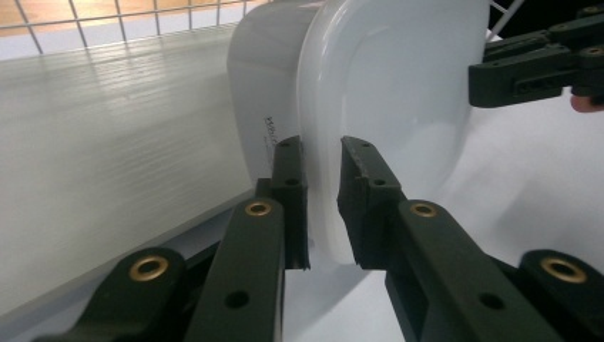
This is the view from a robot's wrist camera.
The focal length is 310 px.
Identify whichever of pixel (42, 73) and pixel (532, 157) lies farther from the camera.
Depth comparison of pixel (42, 73) and pixel (532, 157): the farther is pixel (532, 157).
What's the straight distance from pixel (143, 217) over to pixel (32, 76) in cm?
distance from pixel (143, 217) to pixel (32, 76) is roughly 12.2 cm
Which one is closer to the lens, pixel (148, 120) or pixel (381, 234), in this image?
In the comparison between pixel (148, 120) and pixel (381, 234), the closer to the camera is pixel (381, 234).
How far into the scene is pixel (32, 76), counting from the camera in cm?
The distance from the camera to pixel (32, 76) comes out to 18.6 cm.
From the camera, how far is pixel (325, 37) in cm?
In this image, the depth of pixel (325, 37) is roughly 9.5 cm.
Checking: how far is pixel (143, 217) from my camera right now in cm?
The camera is separated from pixel (143, 217) by 15.2 cm.
